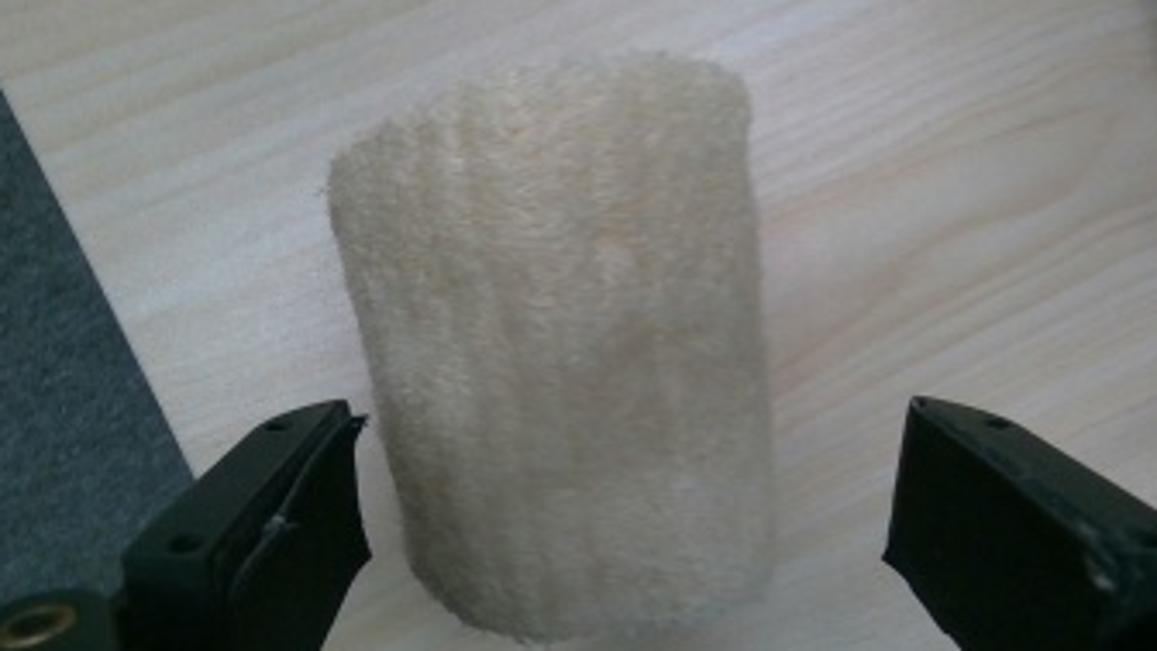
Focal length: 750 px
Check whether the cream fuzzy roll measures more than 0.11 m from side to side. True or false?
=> False.
